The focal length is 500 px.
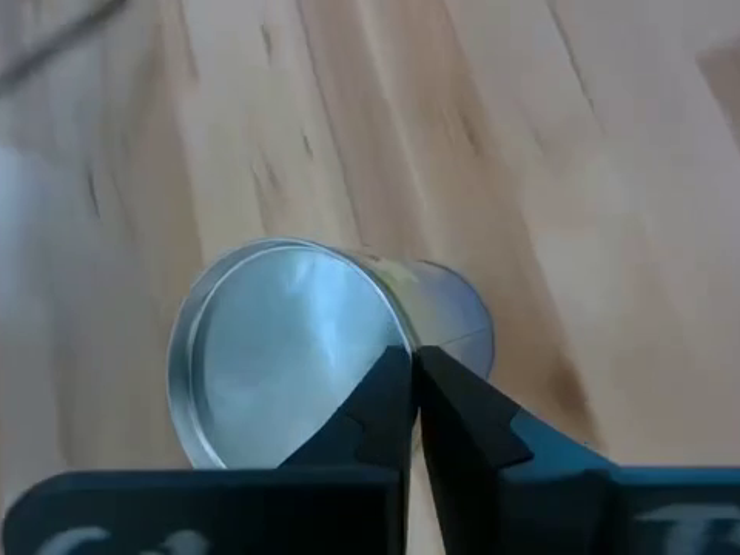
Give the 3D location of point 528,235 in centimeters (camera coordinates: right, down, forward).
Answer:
(7.2, -1.9, 22.7)

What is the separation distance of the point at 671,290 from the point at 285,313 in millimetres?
161

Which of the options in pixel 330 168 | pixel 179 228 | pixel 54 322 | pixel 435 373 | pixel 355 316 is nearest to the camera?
pixel 435 373

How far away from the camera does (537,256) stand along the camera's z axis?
224mm

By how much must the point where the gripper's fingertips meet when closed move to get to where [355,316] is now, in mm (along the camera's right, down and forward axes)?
(-13, -10, 16)

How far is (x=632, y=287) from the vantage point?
207 mm

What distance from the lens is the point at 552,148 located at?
22.9cm

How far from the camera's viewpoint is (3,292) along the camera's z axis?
14.05 inches

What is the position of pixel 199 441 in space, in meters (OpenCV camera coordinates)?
(-0.046, 0.045, 0.135)

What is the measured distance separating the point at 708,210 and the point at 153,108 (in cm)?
31.8

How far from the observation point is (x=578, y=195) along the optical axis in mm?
221

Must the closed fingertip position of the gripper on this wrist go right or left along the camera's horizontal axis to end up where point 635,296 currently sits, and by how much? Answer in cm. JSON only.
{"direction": "right", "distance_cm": 10.1}

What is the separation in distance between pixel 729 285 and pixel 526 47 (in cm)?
13.9

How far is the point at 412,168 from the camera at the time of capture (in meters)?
0.25

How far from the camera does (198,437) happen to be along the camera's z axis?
0.444 ft

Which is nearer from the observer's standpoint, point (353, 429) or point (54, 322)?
point (353, 429)

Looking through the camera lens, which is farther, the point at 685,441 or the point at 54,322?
the point at 54,322

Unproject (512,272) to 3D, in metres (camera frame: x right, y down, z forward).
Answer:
(0.065, -0.002, 0.227)

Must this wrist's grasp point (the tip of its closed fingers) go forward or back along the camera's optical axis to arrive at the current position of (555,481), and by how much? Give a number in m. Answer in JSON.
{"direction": "back", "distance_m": 0.064}

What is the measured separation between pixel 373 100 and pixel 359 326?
177mm

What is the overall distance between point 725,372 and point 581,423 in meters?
0.06

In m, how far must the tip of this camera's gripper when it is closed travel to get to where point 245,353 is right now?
0.05

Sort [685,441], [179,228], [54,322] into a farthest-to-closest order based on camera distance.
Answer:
[54,322] > [179,228] > [685,441]

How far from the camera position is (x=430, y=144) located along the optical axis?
0.25 metres

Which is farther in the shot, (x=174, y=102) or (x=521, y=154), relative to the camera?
(x=174, y=102)

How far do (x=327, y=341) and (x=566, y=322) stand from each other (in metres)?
0.13

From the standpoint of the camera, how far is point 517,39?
9.52 inches
